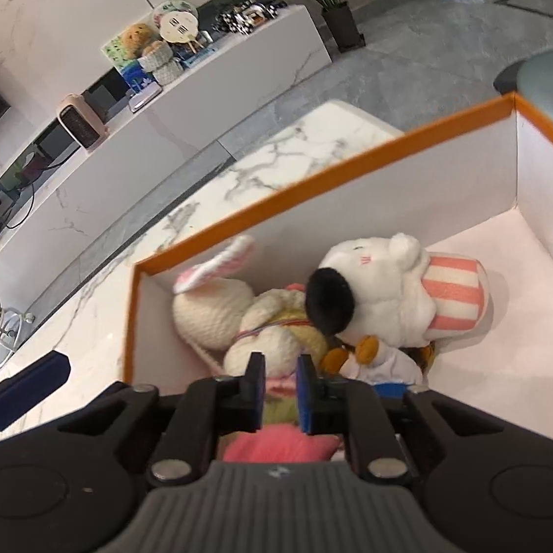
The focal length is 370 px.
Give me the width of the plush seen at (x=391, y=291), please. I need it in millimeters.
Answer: It's about 66 mm across.
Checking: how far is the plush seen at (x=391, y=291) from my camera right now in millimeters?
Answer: The camera is 200 mm from the plush seen at (x=391, y=291).
